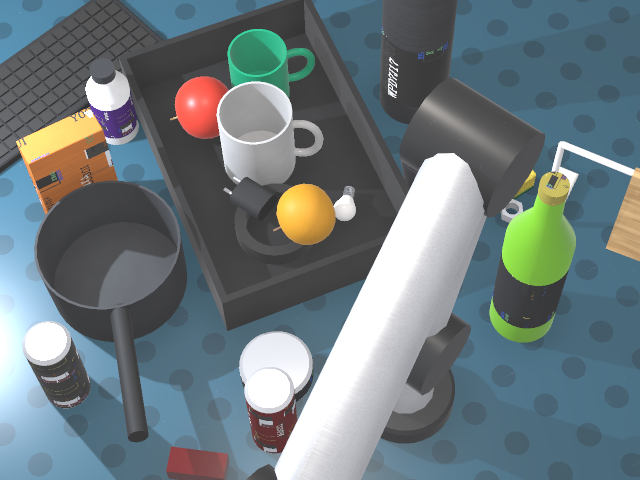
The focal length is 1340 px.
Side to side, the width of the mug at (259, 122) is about 0.4 feet.
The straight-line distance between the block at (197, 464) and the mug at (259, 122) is 1.5 feet.
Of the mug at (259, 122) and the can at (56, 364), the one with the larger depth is the mug.
